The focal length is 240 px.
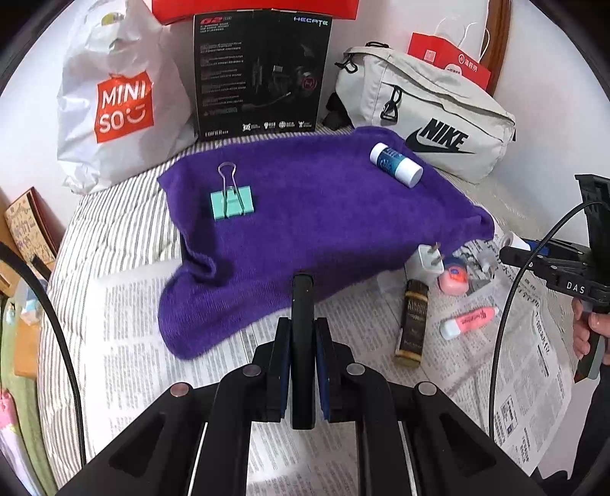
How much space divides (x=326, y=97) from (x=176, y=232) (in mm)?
423

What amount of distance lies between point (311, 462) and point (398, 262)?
17.7 centimetres

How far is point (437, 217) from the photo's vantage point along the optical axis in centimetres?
26.2

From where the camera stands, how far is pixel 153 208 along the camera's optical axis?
0.235 meters

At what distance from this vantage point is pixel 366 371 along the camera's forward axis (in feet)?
0.244

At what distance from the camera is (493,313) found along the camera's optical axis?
176 mm

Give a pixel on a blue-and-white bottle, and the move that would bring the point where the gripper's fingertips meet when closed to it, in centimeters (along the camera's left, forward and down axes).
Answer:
[397, 165], offset (-13.1, 15.1, -17.1)

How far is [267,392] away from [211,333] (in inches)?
3.73

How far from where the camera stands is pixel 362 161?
0.320 meters

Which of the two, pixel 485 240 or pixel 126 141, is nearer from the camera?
pixel 126 141

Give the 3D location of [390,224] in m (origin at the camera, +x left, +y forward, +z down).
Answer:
(-0.098, 0.242, -0.044)

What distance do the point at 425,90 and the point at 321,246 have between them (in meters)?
0.347

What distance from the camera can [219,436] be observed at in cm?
4.5

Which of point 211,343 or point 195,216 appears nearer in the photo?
point 211,343

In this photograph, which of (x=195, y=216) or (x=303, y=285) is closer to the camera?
(x=303, y=285)

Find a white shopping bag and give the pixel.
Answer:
[114, 99]

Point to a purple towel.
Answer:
(305,214)

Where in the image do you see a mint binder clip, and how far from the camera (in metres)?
[231, 200], 0.221 metres

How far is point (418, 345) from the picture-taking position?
0.516ft

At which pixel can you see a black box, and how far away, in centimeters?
(263, 73), 26.9 centimeters

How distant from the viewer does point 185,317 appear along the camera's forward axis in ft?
0.436

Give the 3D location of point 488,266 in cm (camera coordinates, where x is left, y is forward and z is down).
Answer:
(-23.9, 22.9, 0.2)
